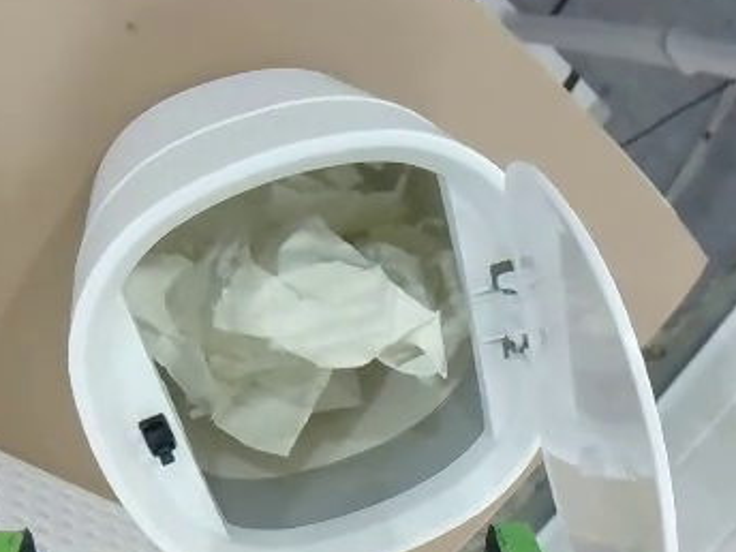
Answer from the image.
the depth at the round white bin located at <105, 369>? Roughly is fine.
0.18m.
the depth at the surface at <212, 394>? Roughly is fine.
0.25m.
the depth at the surface at <236, 488>? Roughly is fine.
0.24m.
the depth at the surface at <602, 90>? Roughly is fine.
1.34m.
